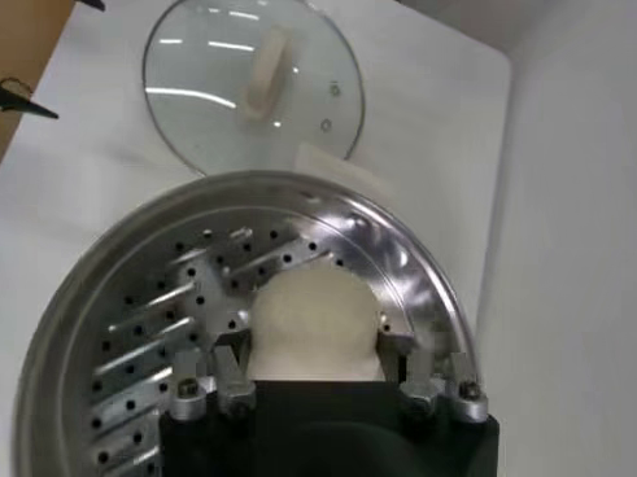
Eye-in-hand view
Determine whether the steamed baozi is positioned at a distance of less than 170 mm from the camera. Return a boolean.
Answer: false
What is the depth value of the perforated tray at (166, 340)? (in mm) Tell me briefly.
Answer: Roughly 311 mm from the viewpoint.
